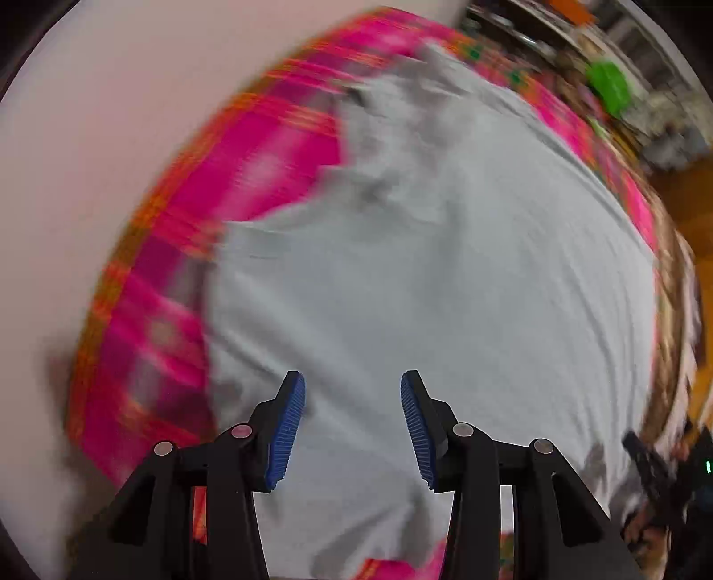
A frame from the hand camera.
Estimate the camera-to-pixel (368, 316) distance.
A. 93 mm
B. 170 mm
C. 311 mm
B.
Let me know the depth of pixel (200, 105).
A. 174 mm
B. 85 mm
A.
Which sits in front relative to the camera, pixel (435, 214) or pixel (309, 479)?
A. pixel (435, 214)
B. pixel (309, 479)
B.
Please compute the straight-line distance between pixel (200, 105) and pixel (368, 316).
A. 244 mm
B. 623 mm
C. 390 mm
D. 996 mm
A.
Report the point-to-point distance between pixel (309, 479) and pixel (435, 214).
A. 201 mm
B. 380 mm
A.
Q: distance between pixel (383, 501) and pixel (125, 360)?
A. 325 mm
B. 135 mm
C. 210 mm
C.
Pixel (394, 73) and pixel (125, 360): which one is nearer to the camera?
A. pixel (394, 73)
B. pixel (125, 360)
B.
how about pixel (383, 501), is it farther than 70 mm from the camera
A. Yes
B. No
A.
